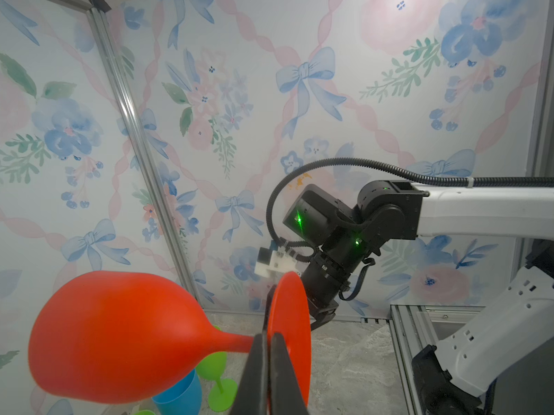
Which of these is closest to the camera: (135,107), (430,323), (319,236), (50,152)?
(319,236)

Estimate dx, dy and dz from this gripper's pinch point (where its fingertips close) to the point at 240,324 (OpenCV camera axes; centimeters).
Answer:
(-11.7, 31.2, 66.8)

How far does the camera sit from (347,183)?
0.64 metres

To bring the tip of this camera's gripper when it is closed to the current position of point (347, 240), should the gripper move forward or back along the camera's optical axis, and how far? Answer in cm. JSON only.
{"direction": "forward", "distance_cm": 23.9}

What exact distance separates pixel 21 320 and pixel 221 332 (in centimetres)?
64.8

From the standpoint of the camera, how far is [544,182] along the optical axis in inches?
11.68

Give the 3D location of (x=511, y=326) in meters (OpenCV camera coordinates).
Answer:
(0.326, 0.156, 0.334)

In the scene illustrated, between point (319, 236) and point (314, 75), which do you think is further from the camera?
point (314, 75)

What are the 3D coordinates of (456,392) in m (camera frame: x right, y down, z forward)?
(0.279, 0.269, 0.366)

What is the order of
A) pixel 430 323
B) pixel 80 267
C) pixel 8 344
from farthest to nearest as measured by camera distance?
1. pixel 430 323
2. pixel 80 267
3. pixel 8 344

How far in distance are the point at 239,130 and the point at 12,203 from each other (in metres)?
0.53

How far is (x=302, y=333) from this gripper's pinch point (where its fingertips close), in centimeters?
4.6

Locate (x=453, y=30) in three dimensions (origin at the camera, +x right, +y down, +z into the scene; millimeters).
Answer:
(356, -333, 495)

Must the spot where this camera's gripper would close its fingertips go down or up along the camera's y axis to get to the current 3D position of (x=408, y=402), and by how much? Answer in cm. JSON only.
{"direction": "down", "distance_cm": 32.4}

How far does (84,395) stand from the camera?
85 millimetres

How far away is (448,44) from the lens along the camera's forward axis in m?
0.50

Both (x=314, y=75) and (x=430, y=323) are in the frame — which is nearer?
(x=314, y=75)

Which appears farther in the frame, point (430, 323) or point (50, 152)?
point (430, 323)

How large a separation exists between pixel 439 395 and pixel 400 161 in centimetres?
44.3

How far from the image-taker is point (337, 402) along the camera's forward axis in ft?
1.65

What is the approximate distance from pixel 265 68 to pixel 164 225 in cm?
59.7

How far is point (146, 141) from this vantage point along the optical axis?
771 mm

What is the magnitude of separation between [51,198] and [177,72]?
1.460 ft

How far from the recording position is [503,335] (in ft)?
1.11

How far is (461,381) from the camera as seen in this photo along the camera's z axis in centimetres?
36.4

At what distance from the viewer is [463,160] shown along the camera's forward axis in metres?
0.56

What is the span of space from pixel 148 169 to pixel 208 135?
25.5 cm
